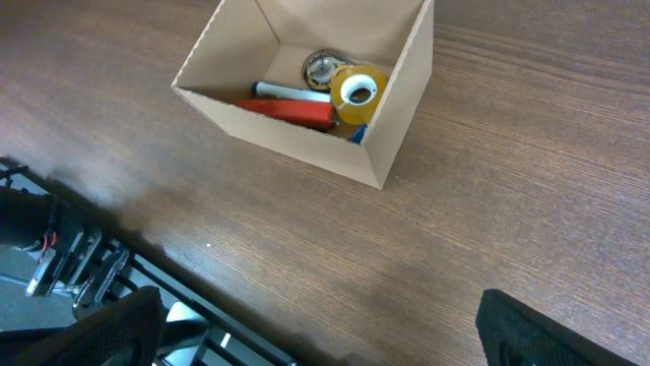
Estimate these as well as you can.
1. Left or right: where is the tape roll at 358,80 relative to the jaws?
Right.
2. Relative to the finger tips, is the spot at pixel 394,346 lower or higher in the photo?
Lower.
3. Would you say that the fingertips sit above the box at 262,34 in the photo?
No.
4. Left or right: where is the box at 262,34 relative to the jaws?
Left.
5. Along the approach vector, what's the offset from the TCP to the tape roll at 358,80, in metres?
About 0.260 metres.
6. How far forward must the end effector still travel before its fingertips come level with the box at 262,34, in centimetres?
About 33.0 centimetres.
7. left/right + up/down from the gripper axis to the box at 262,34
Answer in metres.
Left 0.069 metres / up 0.069 metres.
